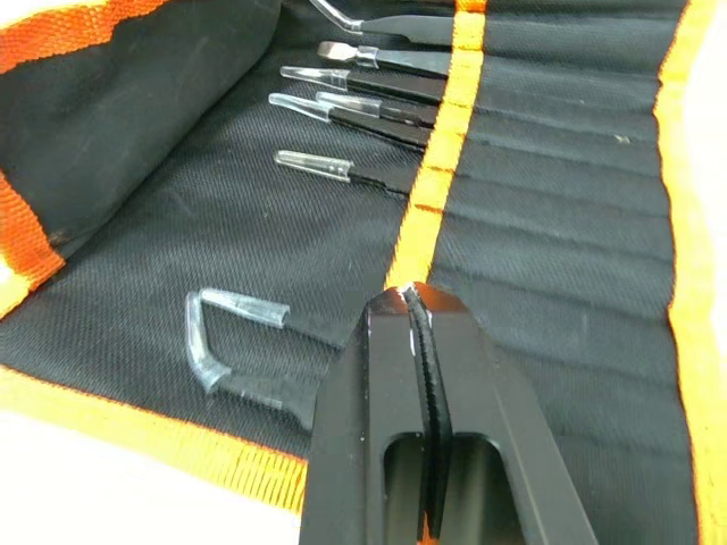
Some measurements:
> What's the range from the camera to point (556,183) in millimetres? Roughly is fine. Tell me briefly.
Approximately 131 mm.
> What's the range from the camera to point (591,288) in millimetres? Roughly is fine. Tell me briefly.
Approximately 111 mm.
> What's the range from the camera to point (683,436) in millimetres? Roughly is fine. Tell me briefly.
Approximately 91 mm.
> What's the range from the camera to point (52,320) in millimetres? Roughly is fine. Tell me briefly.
Approximately 110 mm.
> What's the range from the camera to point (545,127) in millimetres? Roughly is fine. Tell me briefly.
Approximately 143 mm.
